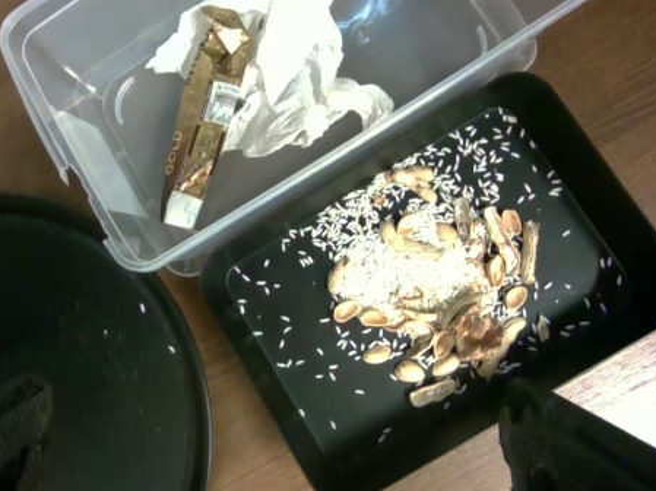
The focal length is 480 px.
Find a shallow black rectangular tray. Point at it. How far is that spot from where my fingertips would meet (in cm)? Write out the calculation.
Where the fingertips would meet: pixel (272, 401), depth ≈ 9.5 cm
Shallow black rectangular tray: pixel (363, 439), depth ≈ 33.7 cm
Ahead = object depth - fingertip depth = 33.7 - 9.5 = 24.2 cm
Right of the fingertips ≈ 6.4 cm
Down from the fingertips ≈ 11.6 cm
Straight-line distance = sqrt(ahead^2 + right^2 + down^2) = sqrt(24.2^2 + 6.4^2 + 11.6^2) = 27.6 cm
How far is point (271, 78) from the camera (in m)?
0.343
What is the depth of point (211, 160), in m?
0.339
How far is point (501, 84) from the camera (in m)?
0.332
